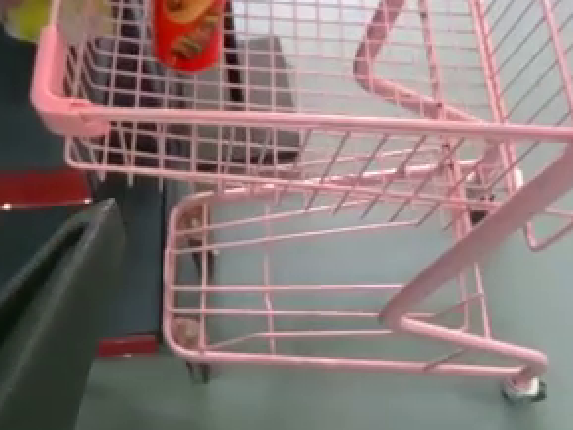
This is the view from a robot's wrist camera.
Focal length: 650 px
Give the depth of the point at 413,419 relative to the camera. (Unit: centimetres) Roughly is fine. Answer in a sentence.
The camera is separated from the point at 413,419 by 106 centimetres.
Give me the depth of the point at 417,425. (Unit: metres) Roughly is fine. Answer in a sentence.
The camera sees the point at 417,425 at a depth of 1.06 metres.
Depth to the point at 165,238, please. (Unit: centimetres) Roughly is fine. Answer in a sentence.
From the lens, the point at 165,238 is about 108 centimetres away.
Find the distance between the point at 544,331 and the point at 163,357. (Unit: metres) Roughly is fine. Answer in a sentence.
The vector from the point at 544,331 to the point at 163,357 has a length of 0.66 metres.
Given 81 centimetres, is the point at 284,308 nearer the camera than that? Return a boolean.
False
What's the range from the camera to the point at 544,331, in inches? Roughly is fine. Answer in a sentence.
Looking through the camera, the point at 544,331 is about 44 inches away.
